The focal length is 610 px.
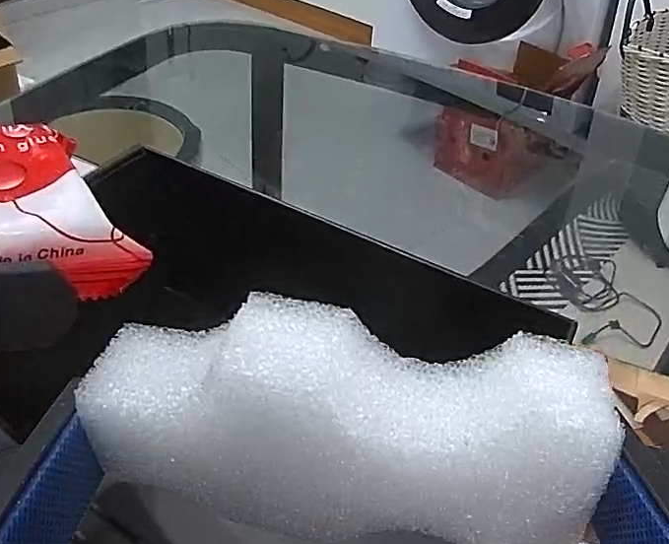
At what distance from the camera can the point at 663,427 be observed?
0.742ft

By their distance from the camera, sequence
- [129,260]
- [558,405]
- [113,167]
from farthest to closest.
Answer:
[113,167], [129,260], [558,405]

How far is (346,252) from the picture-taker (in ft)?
0.632

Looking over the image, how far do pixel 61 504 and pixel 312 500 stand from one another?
0.137 feet

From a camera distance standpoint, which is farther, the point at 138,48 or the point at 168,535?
the point at 138,48

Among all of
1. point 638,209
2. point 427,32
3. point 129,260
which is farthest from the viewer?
point 427,32

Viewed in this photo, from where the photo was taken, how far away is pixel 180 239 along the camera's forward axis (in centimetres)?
23.9

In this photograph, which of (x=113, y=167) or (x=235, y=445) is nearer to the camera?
(x=235, y=445)

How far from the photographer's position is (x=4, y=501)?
0.076 meters

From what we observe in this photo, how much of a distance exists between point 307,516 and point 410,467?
0.022m

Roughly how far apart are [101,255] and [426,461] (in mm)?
86

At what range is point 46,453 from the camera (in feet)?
0.290

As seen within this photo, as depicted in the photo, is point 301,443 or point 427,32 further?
point 427,32

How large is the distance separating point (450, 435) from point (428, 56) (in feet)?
4.796

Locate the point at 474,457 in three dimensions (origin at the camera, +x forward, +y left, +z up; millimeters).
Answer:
(84, -20, -27)

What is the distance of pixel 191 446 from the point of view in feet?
0.306

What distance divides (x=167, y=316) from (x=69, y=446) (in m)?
0.166

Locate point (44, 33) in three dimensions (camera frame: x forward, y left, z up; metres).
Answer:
(1.799, 1.006, 0.808)

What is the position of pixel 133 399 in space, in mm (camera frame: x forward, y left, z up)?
(97, 34, -22)

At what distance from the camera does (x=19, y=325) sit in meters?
0.112

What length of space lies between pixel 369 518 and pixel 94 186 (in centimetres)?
17.3

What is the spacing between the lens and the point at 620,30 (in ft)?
3.558

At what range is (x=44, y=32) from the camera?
179.8 centimetres
